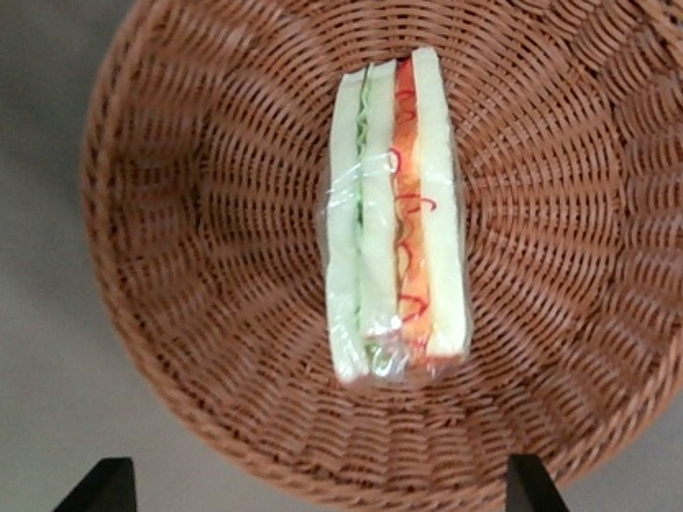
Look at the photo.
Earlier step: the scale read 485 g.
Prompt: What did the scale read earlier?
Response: The scale read 485 g.

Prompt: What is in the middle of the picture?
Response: It is a sandwich in clear plastic wrap.

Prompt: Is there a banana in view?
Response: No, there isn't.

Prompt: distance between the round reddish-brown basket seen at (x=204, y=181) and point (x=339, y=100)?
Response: 4 inches

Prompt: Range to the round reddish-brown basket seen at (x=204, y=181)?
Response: 13 inches

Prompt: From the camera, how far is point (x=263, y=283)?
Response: 13 inches

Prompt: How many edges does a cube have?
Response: A cube has 12 edges.

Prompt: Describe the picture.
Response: A plastic-wrapped sandwich lies in a round reddish-brown wicker basket on a grey surface, with two black gripper tips at the bottom edge.

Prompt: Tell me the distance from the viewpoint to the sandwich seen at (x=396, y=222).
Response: 9 inches

